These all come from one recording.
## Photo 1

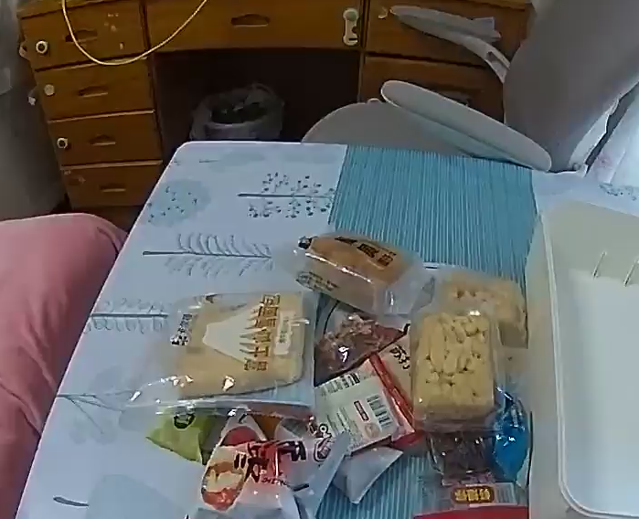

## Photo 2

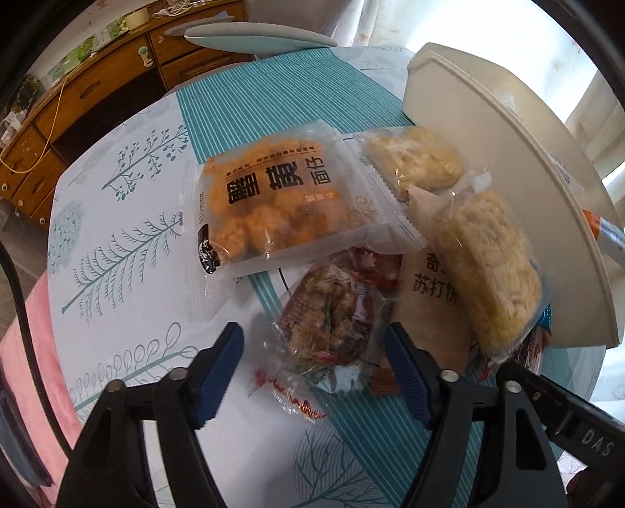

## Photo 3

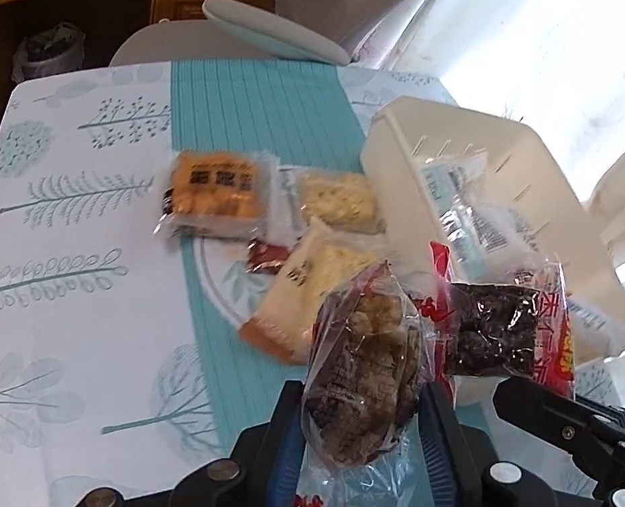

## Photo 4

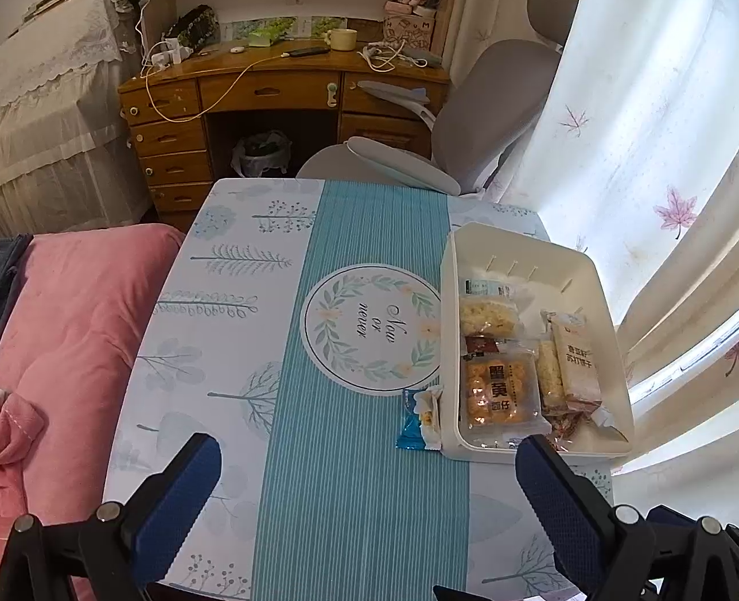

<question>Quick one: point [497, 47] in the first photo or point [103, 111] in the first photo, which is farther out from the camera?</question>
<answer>Point [103, 111] in the first photo.</answer>
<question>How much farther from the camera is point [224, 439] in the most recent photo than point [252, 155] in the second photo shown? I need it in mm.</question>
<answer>231 millimeters.</answer>
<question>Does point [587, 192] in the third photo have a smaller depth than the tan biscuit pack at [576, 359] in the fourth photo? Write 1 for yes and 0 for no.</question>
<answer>0</answer>
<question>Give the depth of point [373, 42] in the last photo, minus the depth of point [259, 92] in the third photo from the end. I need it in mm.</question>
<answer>971 millimeters.</answer>
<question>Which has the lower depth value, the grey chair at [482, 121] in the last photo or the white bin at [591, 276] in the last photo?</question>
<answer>The white bin.</answer>
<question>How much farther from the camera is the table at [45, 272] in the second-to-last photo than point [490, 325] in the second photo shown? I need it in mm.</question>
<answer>201 millimeters.</answer>
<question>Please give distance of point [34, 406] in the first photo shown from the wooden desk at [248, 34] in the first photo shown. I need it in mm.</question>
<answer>924 millimeters.</answer>
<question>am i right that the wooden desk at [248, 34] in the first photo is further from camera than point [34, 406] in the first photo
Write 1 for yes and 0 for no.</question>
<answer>1</answer>
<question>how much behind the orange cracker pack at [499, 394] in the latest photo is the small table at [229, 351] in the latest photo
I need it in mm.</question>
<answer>68 millimeters.</answer>
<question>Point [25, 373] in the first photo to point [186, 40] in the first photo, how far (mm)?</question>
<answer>883 millimeters.</answer>
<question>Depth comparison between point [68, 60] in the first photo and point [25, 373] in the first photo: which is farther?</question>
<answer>Point [68, 60] in the first photo.</answer>
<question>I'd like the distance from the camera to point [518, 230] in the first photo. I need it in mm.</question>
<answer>600 millimeters.</answer>
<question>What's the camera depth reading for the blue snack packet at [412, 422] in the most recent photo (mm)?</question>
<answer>371 millimeters.</answer>
